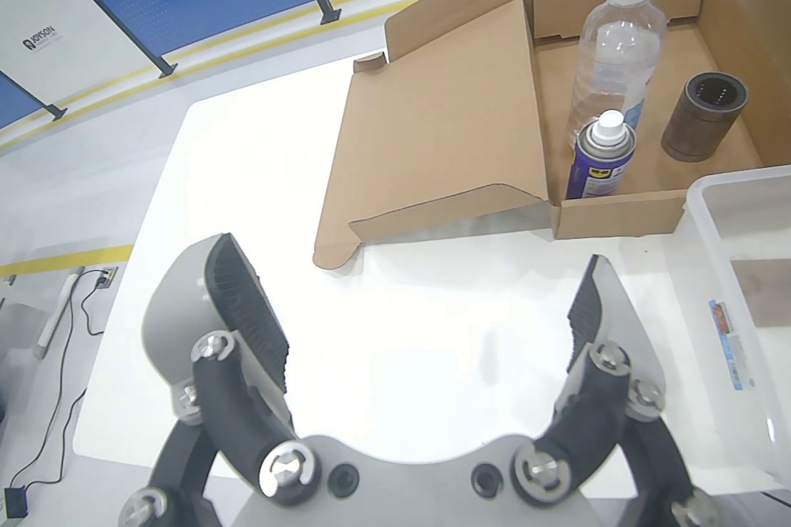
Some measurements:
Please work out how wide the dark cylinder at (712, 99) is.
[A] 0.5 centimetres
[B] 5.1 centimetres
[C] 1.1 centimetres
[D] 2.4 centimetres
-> B
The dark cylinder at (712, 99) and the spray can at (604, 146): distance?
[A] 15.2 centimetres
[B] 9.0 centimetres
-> A
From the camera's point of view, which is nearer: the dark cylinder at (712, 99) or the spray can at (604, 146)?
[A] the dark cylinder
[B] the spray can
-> B
